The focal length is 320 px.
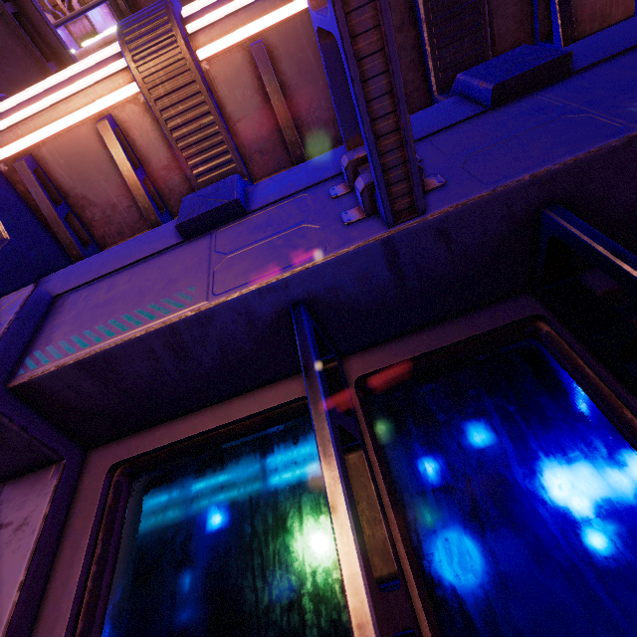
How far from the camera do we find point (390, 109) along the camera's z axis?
114 cm

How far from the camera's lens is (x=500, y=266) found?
58.4 inches

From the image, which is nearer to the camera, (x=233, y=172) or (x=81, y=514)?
(x=81, y=514)

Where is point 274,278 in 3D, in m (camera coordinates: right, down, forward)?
(-0.20, -0.18, 1.41)

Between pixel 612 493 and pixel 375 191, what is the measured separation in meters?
1.45

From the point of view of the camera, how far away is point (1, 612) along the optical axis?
130cm

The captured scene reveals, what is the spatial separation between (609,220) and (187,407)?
2.24 meters

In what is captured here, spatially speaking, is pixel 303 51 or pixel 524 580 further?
pixel 303 51

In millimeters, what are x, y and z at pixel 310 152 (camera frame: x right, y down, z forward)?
(-64, -1252, 2406)

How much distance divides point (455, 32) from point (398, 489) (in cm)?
274

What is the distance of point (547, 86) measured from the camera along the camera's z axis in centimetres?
167

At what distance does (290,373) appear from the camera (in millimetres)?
1697

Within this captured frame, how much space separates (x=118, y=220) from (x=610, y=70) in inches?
126

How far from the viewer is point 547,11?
209 centimetres

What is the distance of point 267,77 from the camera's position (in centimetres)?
205

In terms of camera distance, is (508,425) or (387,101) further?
(508,425)

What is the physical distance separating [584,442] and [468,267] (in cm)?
84

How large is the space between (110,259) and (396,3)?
2.47 m

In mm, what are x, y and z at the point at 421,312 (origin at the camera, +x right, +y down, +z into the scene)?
(509, -32, 1573)

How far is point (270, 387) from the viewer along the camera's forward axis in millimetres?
1711

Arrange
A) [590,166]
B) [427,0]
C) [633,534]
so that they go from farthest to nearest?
[427,0] > [590,166] > [633,534]

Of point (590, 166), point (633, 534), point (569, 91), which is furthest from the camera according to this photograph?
point (569, 91)

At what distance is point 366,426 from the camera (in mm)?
1435
